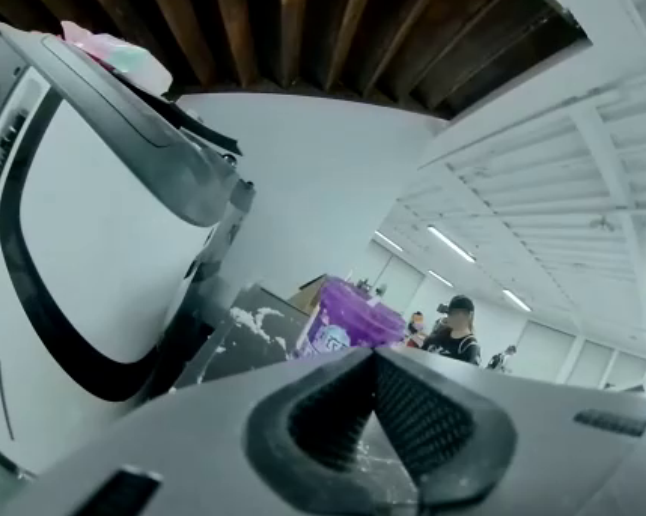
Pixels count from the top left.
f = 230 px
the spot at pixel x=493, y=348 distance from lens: 472.7 cm.
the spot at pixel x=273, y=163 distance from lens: 148.8 cm.
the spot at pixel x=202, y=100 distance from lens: 130.7 cm.
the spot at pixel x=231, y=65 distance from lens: 108.7 cm.
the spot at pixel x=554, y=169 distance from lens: 120.4 cm.
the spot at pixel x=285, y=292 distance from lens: 174.7 cm.
